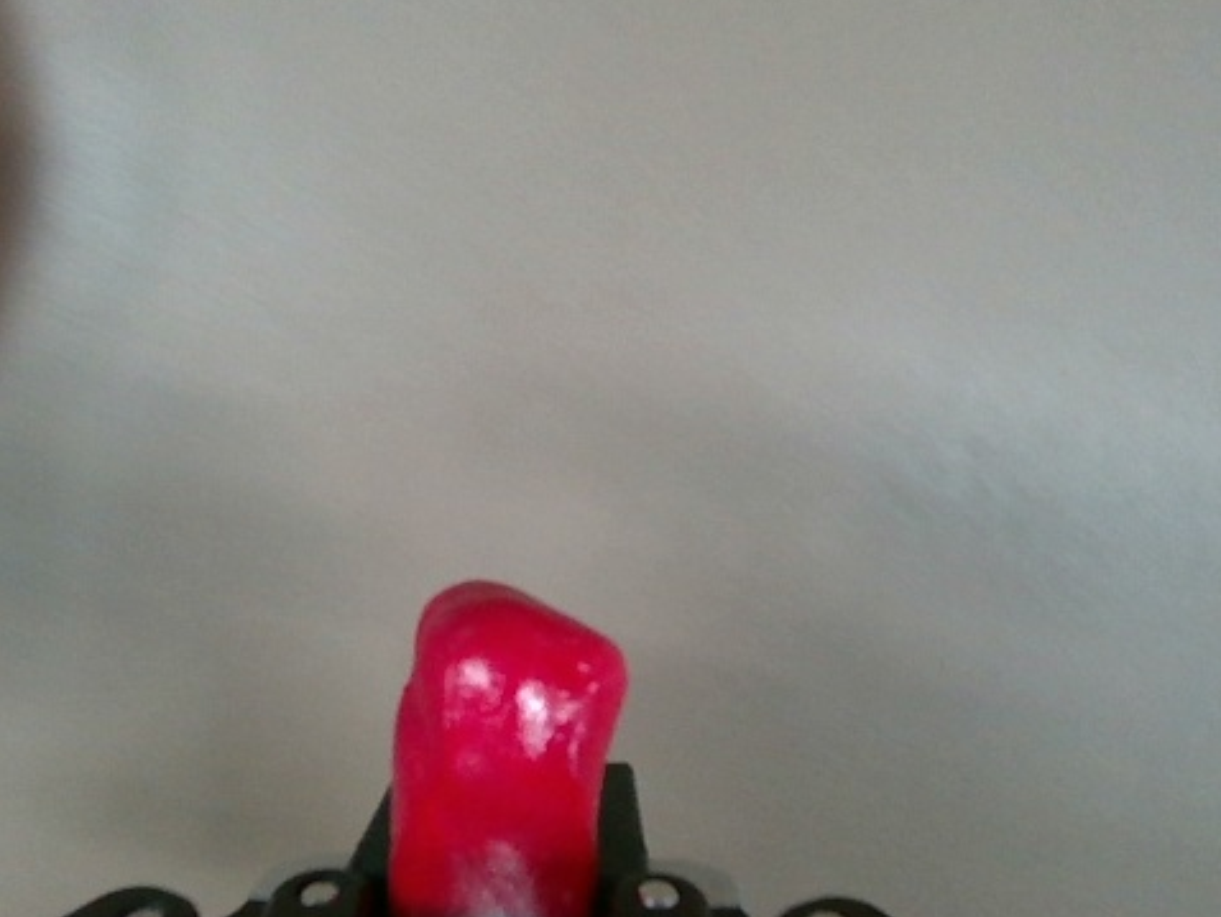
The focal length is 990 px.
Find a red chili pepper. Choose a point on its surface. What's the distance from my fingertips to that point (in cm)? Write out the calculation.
Where the fingertips would meet: at (513, 857), depth ~ 16.4 cm
Red chili pepper: at (496, 818), depth ~ 11.1 cm
Forward = object depth - fingertip depth = 11.1 - 16.4 = -5.3 cm
Right of the fingertips ~ 0.2 cm
Down from the fingertips ~ -2.5 cm
Distance = sqrt(forward**2 + right**2 + down**2) = sqrt((-5.3)**2 + 0.2**2 + (-2.5)**2) = 5.9 cm
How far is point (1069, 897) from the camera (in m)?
0.293
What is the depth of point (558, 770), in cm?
11.1
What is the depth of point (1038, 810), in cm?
28.9
